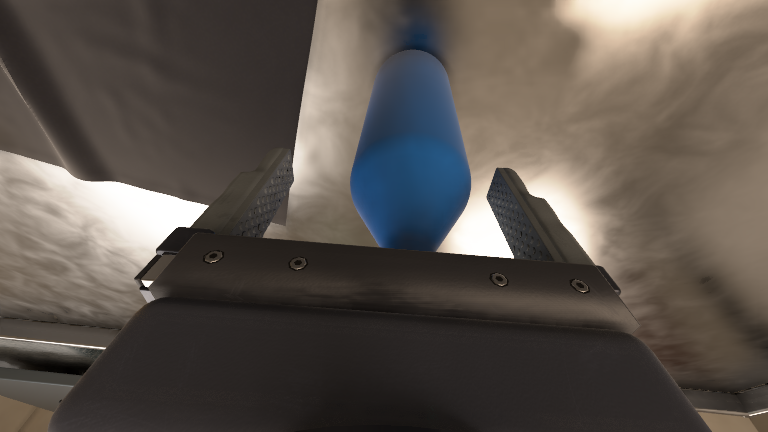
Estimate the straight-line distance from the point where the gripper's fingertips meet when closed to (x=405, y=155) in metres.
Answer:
0.028

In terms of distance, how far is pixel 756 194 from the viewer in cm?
31.8

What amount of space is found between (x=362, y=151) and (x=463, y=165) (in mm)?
52

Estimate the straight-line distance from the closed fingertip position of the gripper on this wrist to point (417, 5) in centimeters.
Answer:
15.1

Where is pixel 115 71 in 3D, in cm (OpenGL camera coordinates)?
(-25.3, 13.6, -27.3)

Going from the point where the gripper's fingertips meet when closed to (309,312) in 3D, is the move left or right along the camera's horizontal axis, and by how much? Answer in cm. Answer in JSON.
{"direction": "left", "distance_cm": 2.0}

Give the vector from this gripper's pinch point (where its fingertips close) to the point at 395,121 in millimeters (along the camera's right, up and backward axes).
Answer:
(1, 26, 10)

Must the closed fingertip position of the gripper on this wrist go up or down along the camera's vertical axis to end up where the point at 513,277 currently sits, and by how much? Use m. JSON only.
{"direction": "down", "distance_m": 0.039}

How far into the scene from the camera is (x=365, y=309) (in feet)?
0.212

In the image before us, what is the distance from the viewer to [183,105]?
29.2 centimetres

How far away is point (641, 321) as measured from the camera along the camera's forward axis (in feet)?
1.723

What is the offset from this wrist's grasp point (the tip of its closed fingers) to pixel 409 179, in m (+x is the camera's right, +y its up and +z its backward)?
(0.007, -0.007, 0.031)

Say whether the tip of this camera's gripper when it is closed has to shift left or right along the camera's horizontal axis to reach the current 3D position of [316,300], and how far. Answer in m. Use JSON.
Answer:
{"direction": "left", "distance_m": 0.020}

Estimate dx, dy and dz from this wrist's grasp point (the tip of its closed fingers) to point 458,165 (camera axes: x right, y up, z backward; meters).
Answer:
(0.032, 0.001, 0.021)

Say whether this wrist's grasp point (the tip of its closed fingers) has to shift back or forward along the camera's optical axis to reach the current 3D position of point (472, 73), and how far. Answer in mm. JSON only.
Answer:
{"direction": "forward", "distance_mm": 91}

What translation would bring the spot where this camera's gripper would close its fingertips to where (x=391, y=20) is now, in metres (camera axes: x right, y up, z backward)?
(0.001, 0.131, -0.067)

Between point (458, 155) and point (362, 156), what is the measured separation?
0.158 feet

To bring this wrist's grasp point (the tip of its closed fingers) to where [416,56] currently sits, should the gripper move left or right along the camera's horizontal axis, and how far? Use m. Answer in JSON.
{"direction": "right", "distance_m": 0.021}

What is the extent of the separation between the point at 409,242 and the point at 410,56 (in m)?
0.172

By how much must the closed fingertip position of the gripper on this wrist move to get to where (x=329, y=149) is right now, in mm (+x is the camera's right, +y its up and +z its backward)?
(-65, 49, -155)
